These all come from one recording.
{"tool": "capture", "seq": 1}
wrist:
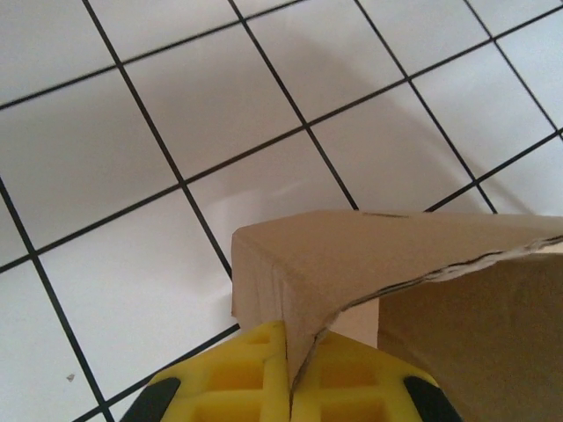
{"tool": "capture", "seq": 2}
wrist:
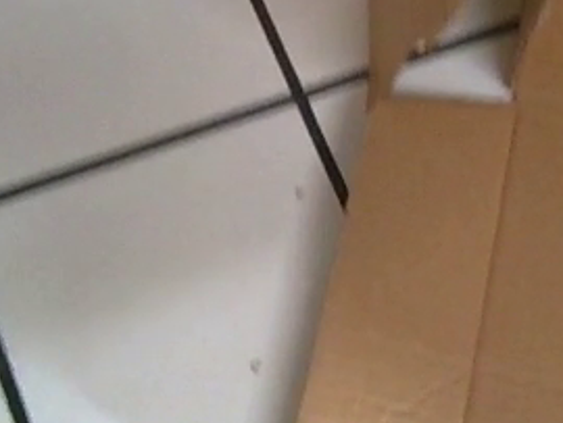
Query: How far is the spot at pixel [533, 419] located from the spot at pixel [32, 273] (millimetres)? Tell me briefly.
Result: About 142 mm, straight-line.
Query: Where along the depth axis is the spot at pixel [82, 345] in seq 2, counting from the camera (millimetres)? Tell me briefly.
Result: Maybe 227 mm.
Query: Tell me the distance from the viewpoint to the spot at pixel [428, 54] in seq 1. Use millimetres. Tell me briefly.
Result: It's roughly 293 mm from the lens.
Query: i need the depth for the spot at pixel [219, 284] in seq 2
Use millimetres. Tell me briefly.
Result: 233 mm.
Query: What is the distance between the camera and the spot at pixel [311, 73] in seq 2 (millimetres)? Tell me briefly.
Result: Maybe 253 mm.
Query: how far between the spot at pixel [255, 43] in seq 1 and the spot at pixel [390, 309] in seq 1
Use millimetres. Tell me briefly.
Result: Around 218 mm.
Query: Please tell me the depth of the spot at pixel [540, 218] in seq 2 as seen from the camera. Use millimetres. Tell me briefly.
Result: 245 mm from the camera.
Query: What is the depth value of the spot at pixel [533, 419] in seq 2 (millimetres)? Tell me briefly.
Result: 228 mm from the camera.
